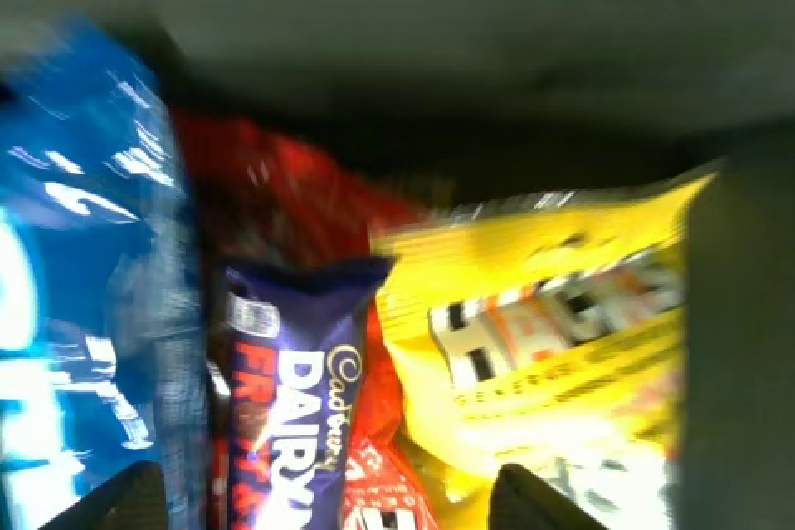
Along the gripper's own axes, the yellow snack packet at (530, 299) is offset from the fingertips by 58mm right, 7mm up and 62mm forward.
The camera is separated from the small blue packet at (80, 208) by 100mm.
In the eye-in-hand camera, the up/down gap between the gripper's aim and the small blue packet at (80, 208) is 43mm up.
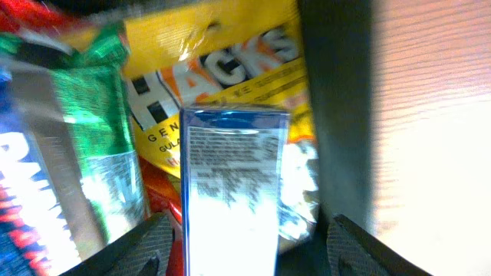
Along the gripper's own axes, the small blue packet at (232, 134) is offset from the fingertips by 4mm left, 39mm up and 0mm back.
